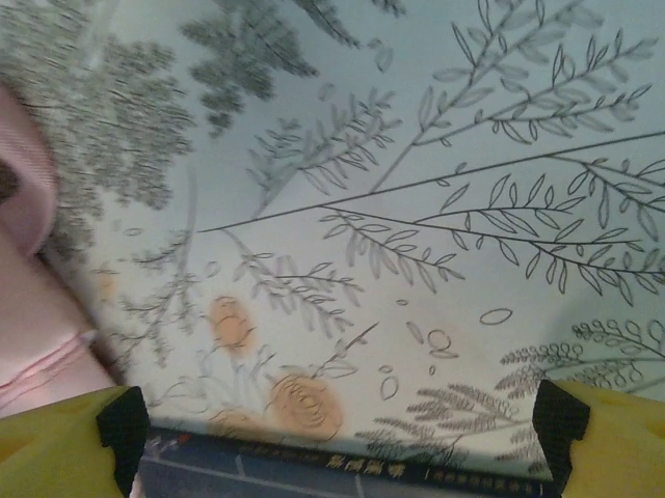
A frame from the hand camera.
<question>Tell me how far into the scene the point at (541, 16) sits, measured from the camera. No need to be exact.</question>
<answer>In camera coordinates, the point at (541, 16) has a depth of 3 inches.</answer>
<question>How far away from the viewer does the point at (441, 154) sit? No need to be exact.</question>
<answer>Along the camera's viewing axis, the point at (441, 154) is 4 inches out.</answer>
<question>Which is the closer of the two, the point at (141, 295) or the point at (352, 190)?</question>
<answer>Comparing the point at (141, 295) and the point at (352, 190), the smaller distance from the camera belongs to the point at (352, 190).</answer>
